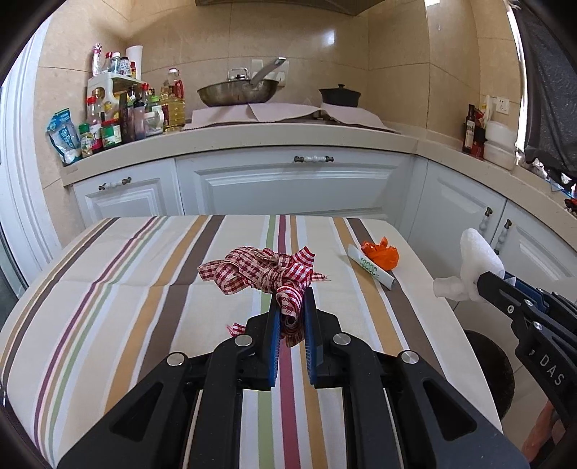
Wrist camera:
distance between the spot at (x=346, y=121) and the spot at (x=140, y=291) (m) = 0.69
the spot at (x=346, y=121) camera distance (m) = 0.60
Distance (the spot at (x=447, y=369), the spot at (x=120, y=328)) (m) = 0.38
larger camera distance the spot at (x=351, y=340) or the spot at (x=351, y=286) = spot at (x=351, y=286)
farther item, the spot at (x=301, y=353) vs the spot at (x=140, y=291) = spot at (x=140, y=291)
